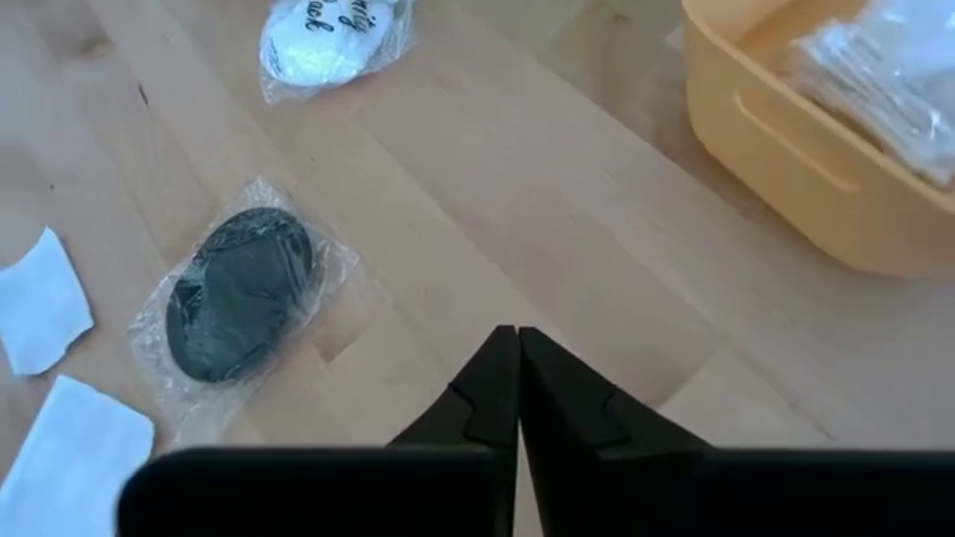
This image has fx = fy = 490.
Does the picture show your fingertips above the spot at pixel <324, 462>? yes
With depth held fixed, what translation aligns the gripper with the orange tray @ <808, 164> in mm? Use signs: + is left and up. (-97, 32)
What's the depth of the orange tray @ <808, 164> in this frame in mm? 155
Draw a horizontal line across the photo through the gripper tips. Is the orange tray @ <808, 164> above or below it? above
